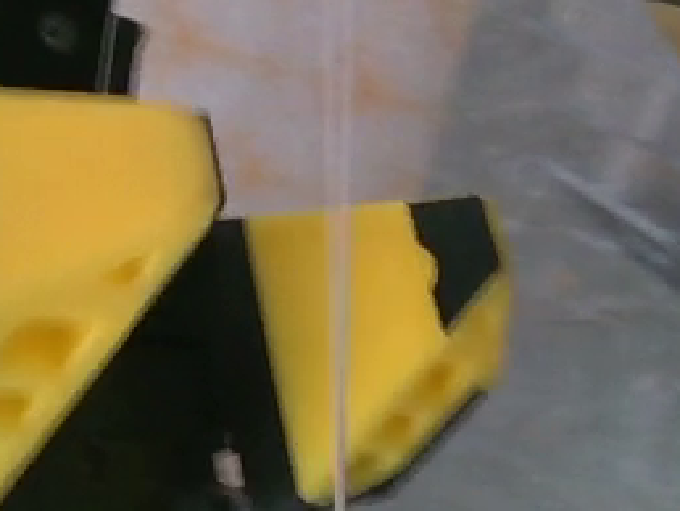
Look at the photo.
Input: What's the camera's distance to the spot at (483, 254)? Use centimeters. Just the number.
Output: 16.3
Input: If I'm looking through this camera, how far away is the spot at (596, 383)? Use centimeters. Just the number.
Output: 42.6
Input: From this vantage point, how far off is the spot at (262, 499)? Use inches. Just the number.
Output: 7.6
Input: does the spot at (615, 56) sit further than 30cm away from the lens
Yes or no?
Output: yes
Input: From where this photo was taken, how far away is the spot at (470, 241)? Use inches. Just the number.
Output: 6.5
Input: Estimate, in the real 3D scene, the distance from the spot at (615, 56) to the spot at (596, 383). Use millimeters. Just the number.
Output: 145
